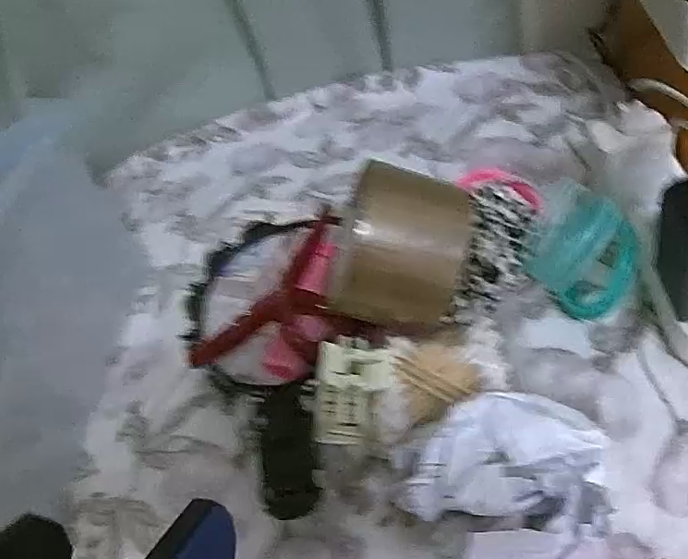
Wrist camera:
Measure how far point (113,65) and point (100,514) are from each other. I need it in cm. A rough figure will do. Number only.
40
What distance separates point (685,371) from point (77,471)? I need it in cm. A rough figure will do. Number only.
40
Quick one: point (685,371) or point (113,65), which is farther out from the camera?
point (113,65)
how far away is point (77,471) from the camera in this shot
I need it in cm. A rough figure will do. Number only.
36
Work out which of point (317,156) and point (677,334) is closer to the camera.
point (677,334)
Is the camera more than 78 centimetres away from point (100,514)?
no
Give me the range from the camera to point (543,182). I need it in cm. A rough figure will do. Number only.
37
